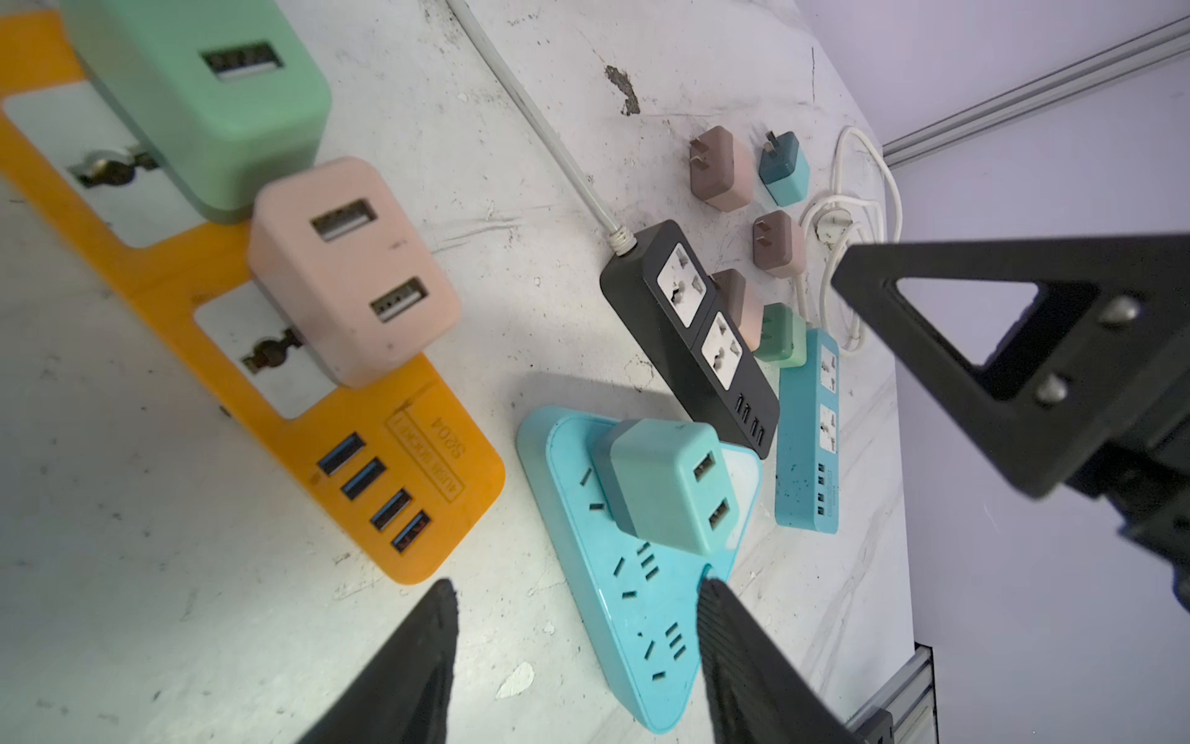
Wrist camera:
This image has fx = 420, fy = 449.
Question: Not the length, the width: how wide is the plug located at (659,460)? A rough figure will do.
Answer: The plug located at (659,460): about 50 mm.

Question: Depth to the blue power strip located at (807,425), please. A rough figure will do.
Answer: Roughly 343 mm.

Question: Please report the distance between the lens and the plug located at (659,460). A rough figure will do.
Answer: It's about 145 mm away.

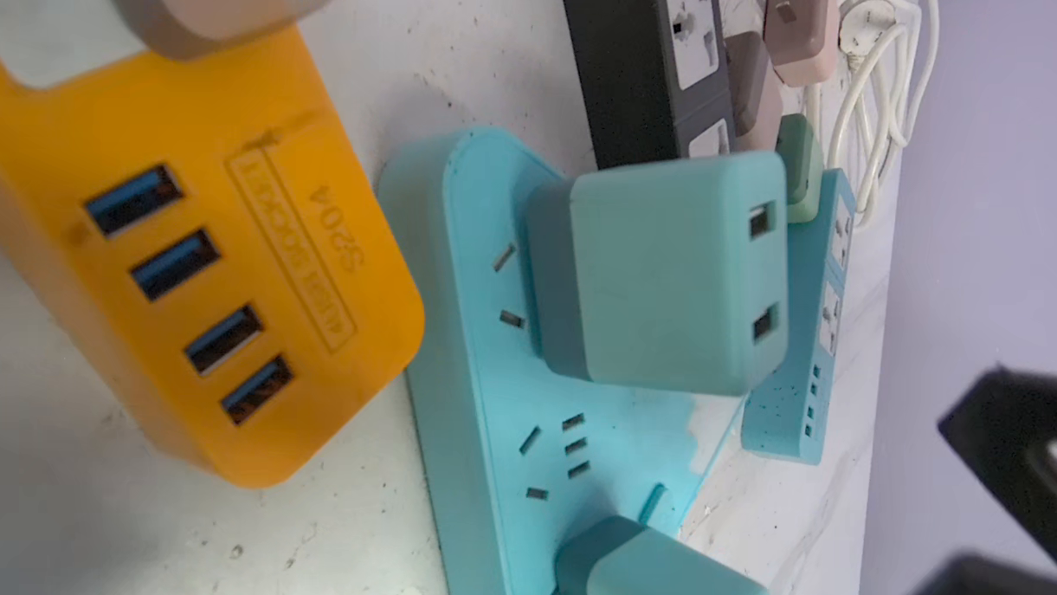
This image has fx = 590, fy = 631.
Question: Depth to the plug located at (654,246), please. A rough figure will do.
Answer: Roughly 112 mm.

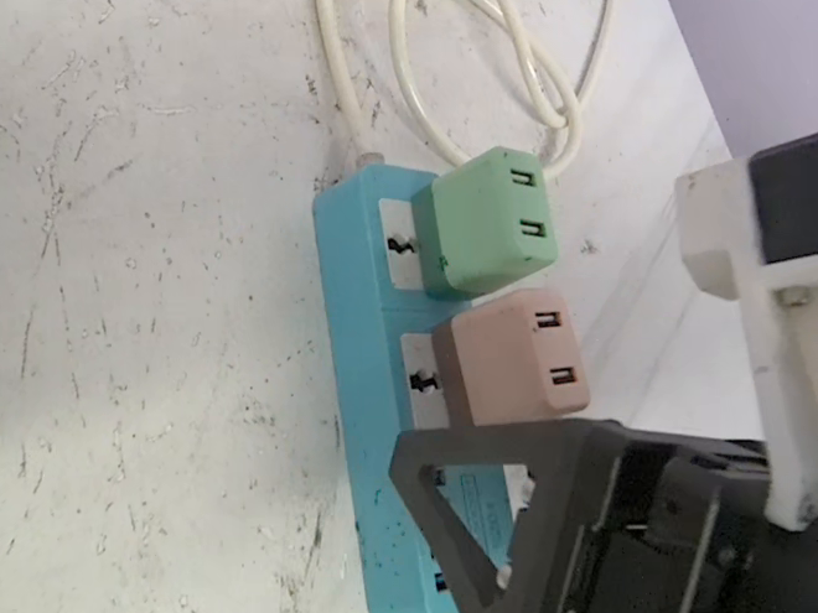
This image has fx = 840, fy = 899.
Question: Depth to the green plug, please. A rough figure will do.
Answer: Roughly 293 mm.

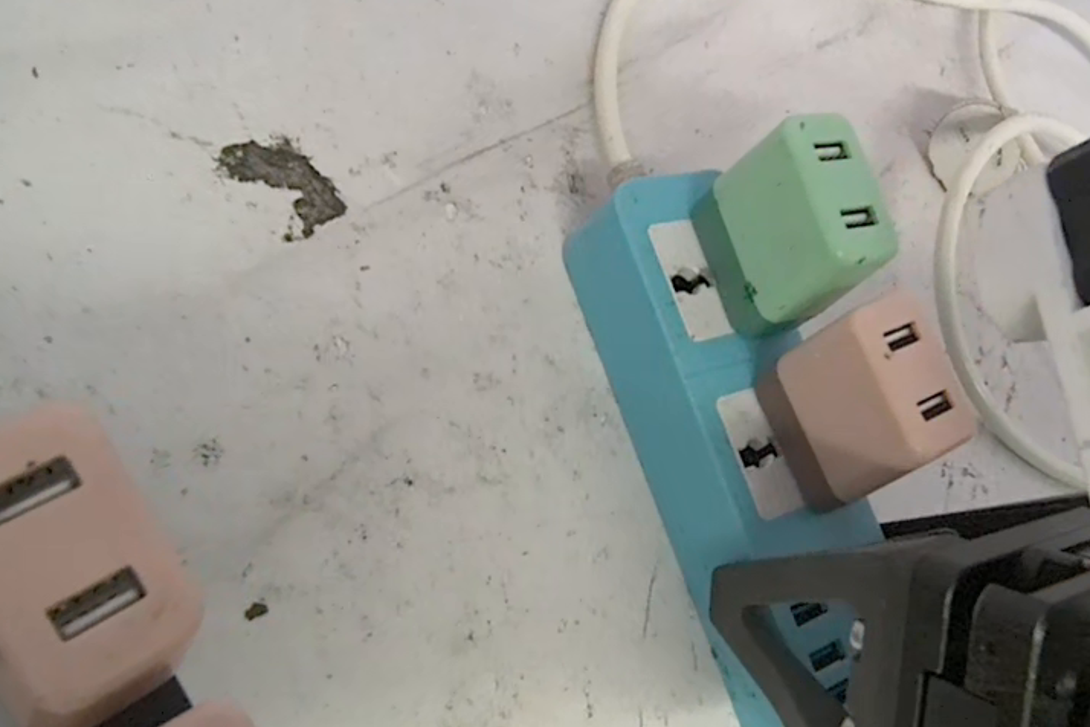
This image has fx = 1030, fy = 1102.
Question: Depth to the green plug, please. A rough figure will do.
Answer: Roughly 262 mm.

